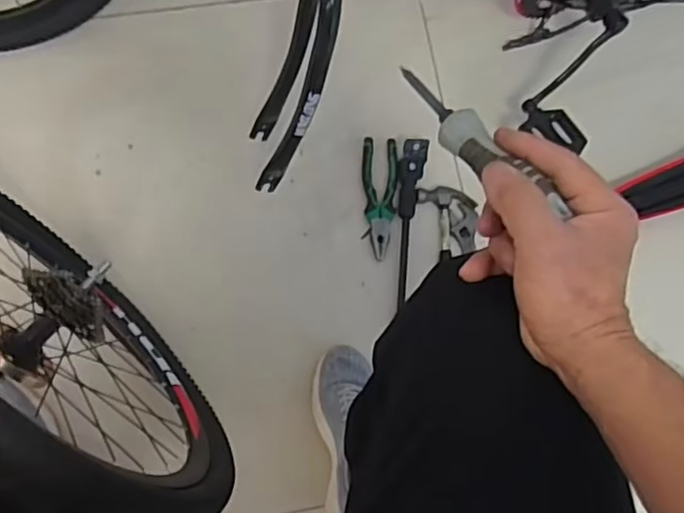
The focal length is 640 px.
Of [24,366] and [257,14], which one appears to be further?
[257,14]

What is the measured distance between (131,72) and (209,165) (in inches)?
7.53

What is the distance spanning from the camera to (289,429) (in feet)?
3.204

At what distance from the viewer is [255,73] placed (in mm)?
1019

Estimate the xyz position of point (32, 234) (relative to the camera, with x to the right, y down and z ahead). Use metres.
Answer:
(-0.410, -0.027, 0.823)

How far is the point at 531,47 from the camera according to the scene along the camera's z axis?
3.609 ft

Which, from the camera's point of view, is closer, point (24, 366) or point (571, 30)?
point (24, 366)

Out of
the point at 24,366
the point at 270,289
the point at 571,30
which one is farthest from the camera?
the point at 571,30

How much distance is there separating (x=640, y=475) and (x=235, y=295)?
71.7 centimetres

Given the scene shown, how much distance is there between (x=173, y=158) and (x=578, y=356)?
0.744m

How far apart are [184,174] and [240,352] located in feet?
0.929

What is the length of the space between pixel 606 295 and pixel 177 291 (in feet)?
2.343

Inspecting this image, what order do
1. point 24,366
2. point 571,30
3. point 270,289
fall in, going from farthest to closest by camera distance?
point 571,30 → point 270,289 → point 24,366

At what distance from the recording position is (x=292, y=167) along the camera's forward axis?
39.45 inches

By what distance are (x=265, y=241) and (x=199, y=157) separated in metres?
0.160

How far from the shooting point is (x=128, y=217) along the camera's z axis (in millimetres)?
944

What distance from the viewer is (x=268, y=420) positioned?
977 millimetres

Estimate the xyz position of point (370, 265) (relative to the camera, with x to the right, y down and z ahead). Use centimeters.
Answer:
(3.8, 1.8, 98.1)

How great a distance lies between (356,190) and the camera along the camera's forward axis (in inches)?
39.39

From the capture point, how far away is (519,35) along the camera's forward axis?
1.108m

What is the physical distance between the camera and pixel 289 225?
98.2 cm

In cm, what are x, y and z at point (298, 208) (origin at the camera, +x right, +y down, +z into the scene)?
(-7.2, -6.7, 98.4)
